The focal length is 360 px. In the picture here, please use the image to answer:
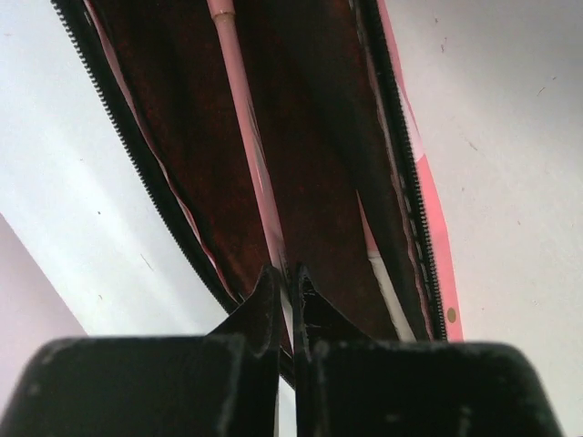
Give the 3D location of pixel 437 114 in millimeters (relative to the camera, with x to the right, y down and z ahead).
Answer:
(93, -73, 234)

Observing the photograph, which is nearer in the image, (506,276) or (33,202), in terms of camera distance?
(506,276)

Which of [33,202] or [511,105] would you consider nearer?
[511,105]

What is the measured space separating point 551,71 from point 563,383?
21.2cm

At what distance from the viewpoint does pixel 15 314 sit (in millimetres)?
564

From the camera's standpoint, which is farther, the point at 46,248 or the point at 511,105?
the point at 46,248

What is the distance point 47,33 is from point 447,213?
435 millimetres

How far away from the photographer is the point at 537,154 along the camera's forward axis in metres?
0.215

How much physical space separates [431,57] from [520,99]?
0.194 ft

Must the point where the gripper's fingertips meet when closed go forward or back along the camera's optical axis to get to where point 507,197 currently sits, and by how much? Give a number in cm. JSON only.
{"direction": "forward", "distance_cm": 8.1}

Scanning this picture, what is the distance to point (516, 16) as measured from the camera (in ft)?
0.652

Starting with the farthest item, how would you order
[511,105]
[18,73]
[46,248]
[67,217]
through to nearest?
1. [46,248]
2. [67,217]
3. [18,73]
4. [511,105]

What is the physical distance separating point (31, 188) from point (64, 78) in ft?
0.650

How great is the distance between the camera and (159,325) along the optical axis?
0.466 meters

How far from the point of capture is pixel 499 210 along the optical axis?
9.27 inches

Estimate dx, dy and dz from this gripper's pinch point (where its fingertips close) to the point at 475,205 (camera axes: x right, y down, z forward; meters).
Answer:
(0.124, -0.031, 0.092)

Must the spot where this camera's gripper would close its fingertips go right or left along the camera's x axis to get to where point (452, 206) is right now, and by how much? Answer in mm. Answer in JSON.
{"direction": "right", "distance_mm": 111}

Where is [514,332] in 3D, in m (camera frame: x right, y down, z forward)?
(0.158, 0.078, 0.257)

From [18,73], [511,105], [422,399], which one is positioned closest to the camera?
[422,399]

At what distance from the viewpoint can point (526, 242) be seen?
0.767ft

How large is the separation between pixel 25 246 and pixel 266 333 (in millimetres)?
654

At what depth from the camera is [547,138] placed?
21.1 centimetres

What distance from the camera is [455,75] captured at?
0.222 metres

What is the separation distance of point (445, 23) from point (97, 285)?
1.698 ft

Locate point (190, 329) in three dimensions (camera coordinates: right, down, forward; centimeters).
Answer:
(-12.9, 12.9, 43.8)

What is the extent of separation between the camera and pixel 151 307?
18.17 inches

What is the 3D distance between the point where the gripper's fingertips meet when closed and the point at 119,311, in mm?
443
